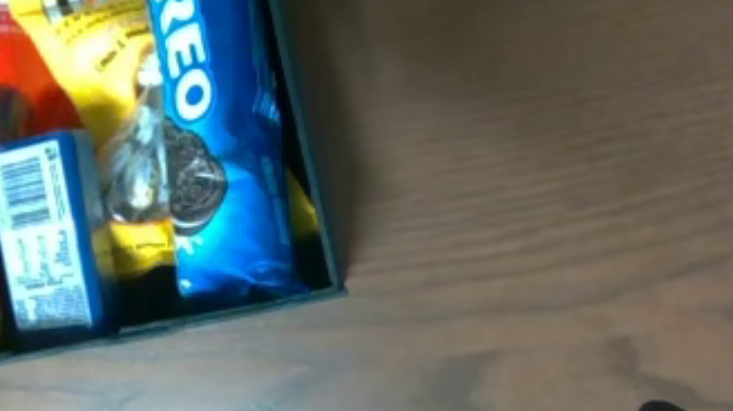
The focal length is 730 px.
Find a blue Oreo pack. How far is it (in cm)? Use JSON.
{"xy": [220, 90], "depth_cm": 24.7}
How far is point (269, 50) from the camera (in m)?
0.261
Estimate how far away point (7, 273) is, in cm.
26.8
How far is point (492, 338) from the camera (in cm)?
31.2
